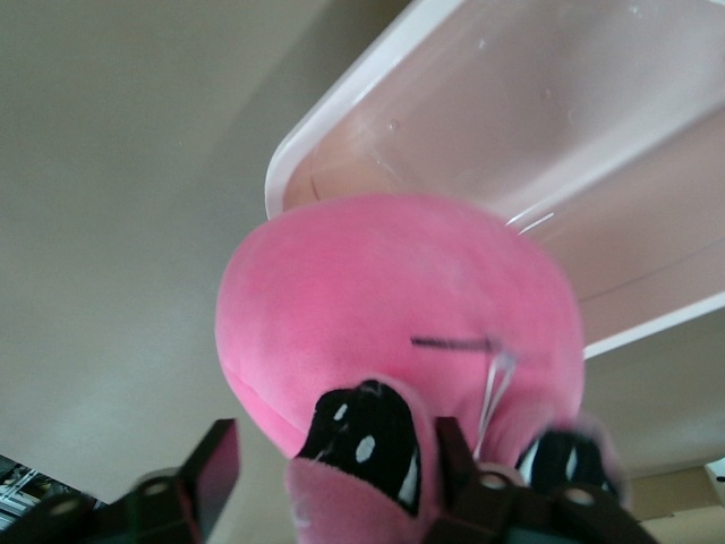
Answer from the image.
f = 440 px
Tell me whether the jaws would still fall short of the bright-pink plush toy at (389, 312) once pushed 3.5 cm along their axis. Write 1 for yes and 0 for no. 0
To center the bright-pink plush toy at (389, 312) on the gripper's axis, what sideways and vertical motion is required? 2.0 cm to the right and 4.3 cm up
